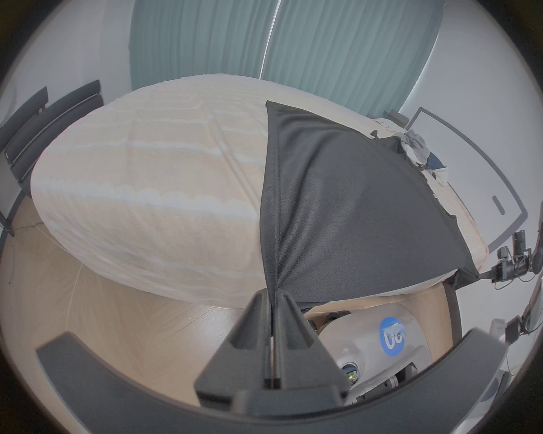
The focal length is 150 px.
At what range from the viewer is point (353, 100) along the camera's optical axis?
124.8 cm

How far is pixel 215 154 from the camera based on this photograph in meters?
0.147

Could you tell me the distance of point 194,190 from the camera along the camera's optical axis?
0.389ft

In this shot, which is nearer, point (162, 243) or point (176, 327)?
point (162, 243)

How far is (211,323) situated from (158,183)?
45.7 centimetres

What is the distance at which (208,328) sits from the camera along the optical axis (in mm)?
366

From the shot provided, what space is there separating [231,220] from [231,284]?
0.088 metres

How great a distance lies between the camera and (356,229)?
0.159 m

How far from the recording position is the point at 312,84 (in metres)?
1.177

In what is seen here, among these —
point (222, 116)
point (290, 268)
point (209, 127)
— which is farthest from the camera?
point (222, 116)

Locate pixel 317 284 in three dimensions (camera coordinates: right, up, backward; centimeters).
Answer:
(4.1, -6.0, -12.0)

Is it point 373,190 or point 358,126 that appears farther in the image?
point 358,126

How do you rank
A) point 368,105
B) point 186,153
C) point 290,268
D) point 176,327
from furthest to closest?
1. point 368,105
2. point 176,327
3. point 186,153
4. point 290,268

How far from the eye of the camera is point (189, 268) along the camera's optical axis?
136 millimetres

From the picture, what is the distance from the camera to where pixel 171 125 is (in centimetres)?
16.9

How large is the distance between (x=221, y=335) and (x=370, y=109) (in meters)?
2.347

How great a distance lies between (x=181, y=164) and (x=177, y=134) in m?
0.071

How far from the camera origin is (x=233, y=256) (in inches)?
4.98

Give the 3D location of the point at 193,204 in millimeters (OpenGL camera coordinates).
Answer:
(-65, 11, -114)

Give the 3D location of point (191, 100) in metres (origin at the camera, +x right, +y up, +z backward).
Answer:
(-0.181, 0.266, -0.253)

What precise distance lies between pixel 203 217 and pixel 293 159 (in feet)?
0.421

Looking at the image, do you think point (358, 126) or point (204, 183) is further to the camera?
point (358, 126)

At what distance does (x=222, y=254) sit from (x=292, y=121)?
27.1 cm
